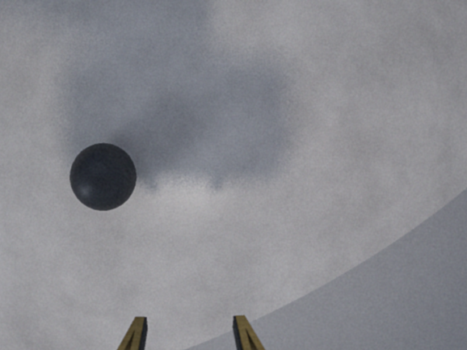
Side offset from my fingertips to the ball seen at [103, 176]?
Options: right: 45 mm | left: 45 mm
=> left: 45 mm
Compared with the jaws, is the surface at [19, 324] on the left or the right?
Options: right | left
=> left
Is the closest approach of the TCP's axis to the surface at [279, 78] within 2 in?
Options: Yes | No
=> No
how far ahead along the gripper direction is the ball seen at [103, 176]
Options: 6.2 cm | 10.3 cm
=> 6.2 cm
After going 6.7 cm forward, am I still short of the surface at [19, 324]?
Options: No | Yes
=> Yes
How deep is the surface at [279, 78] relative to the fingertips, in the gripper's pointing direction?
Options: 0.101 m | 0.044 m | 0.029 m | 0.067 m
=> 0.101 m
